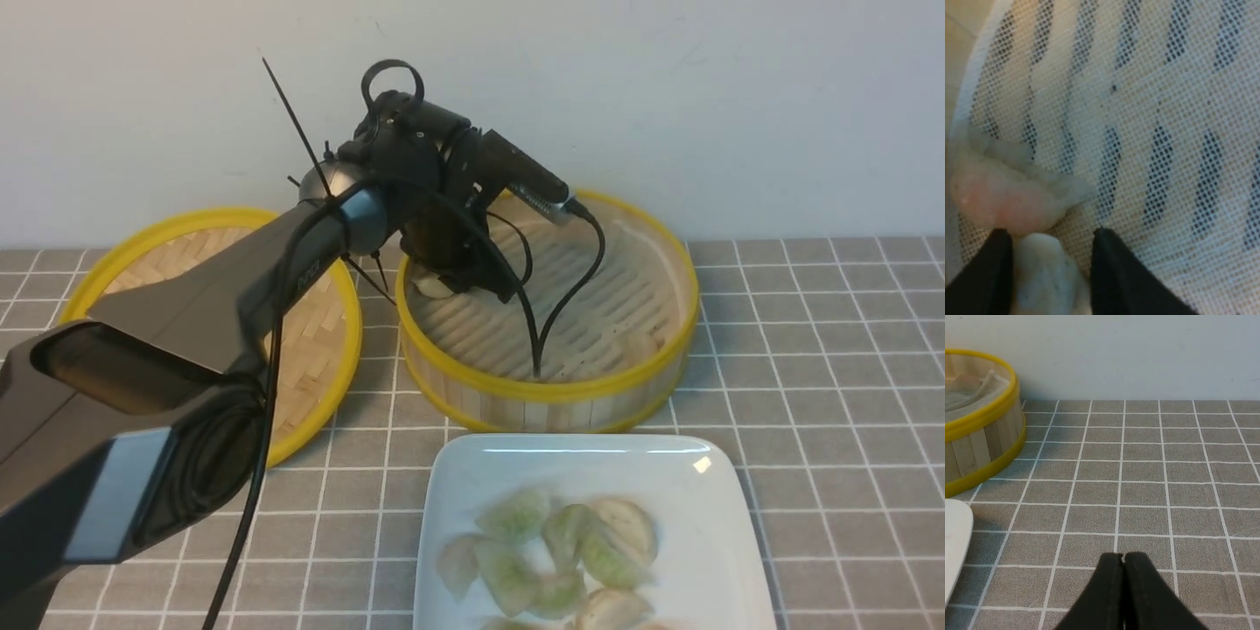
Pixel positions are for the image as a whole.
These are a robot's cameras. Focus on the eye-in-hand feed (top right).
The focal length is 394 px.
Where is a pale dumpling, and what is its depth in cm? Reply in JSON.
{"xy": [1043, 280], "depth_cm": 10.3}
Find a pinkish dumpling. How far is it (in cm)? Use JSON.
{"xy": [1004, 197], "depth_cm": 11.4}
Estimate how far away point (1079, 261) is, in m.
0.115
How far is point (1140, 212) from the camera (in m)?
0.110
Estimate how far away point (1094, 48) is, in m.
0.115
